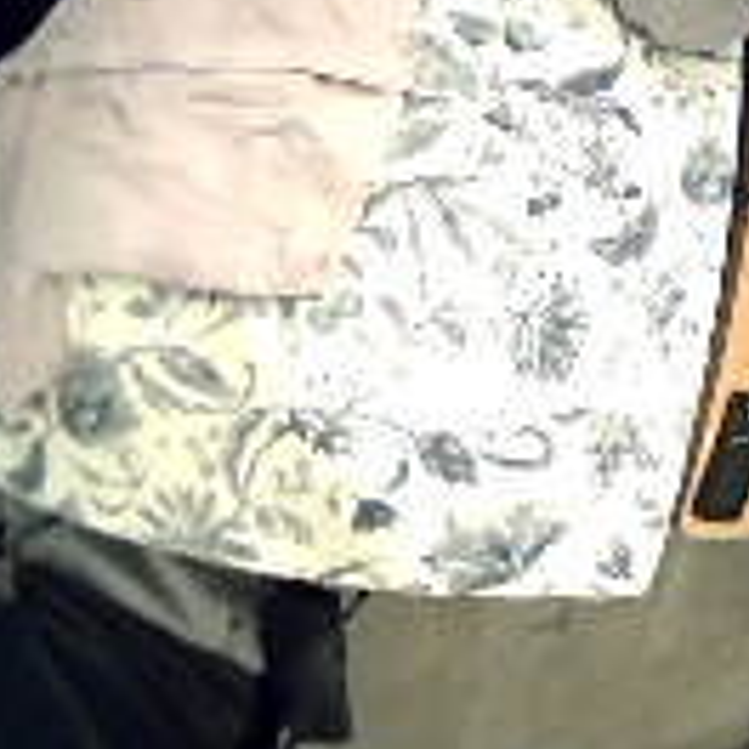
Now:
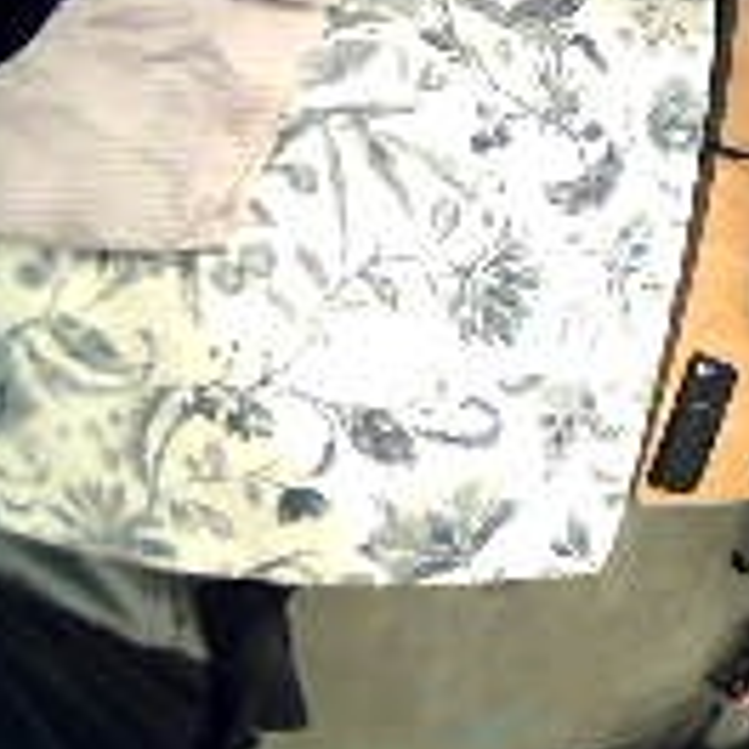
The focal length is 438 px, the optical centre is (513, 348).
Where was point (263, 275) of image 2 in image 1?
[352, 317]
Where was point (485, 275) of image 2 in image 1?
[539, 319]
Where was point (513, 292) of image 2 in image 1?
[564, 334]
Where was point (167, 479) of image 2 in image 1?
[256, 489]
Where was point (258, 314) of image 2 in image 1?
[346, 351]
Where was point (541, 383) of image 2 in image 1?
[589, 414]
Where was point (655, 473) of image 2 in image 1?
[698, 503]
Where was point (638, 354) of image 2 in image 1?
[678, 390]
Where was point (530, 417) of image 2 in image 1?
[578, 445]
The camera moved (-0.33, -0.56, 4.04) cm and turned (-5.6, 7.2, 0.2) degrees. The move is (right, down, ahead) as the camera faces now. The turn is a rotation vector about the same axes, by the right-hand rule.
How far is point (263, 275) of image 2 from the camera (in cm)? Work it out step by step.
In image 1: (352, 317)
Lens distortion: too large to triangulate
Depth ≈ 21.3 cm
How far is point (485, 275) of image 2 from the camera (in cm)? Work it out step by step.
In image 1: (539, 319)
Lens distortion: small
Corrected for the turn = (539, 319) rotated by (5.6, -7.2, -0.2) degrees = (484, 276)
Shift in x = 484 - 485 = -1 px, too small to triangulate
Depth ≈ 26.5 cm
